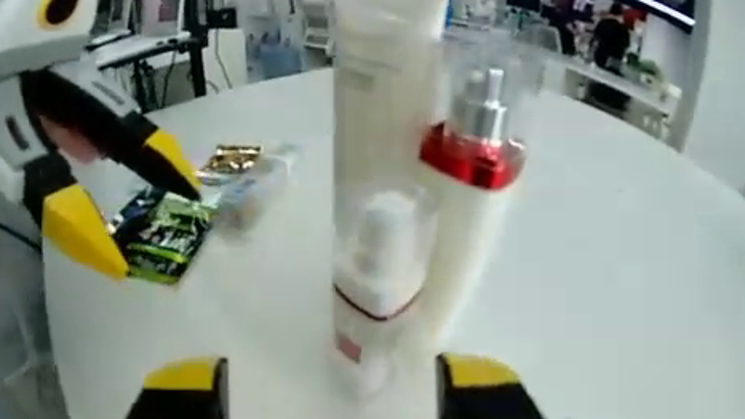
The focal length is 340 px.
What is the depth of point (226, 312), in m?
0.206
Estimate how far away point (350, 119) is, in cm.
15.3
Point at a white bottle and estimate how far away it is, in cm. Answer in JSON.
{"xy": [384, 251], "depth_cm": 10.4}
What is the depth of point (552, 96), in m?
0.763
